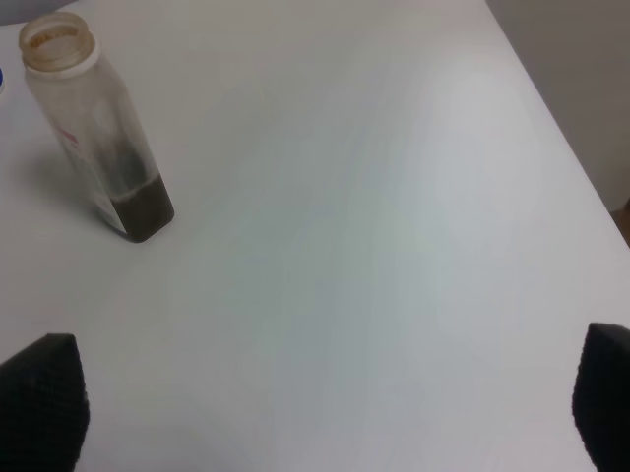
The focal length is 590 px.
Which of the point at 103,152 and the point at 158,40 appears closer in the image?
the point at 103,152

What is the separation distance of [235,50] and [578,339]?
0.389 meters

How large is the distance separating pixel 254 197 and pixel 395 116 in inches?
5.64

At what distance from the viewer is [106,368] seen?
1.209 ft

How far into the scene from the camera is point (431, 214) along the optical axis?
0.434m

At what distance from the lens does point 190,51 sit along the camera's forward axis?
56.5 cm

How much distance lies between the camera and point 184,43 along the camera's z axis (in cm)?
57.2

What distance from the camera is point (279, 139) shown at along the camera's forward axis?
1.604ft

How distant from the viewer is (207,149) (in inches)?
19.06

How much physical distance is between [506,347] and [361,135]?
21.0 centimetres

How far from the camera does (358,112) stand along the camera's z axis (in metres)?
0.505

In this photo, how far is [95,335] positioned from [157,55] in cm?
29.5

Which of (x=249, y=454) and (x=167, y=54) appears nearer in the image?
(x=249, y=454)

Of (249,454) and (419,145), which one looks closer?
(249,454)

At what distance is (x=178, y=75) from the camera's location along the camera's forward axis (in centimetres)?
54.4

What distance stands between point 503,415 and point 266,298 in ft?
0.531

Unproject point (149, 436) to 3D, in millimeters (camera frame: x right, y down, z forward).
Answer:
(-93, 112, 342)

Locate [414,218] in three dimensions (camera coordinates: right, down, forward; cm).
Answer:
(7.4, -1.5, 43.2)

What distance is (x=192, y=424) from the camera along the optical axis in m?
0.345

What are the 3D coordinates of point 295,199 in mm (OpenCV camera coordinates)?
(-13, -31, 448)

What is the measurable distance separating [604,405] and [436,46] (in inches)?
19.74
